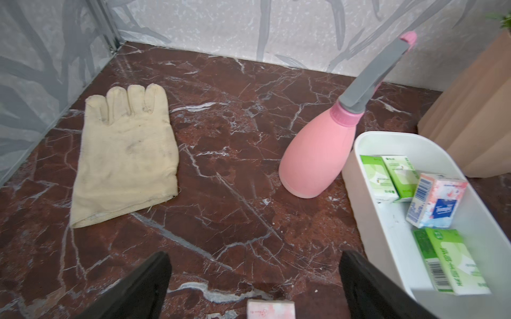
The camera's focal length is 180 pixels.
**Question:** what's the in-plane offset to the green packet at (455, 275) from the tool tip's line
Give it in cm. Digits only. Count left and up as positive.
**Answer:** [-25.6, -14.0]

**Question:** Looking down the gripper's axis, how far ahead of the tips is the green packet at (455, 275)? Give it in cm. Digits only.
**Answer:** 7.8

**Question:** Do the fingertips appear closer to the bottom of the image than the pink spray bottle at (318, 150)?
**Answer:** yes

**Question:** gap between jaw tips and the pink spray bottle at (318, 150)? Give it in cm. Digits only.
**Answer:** 15.5

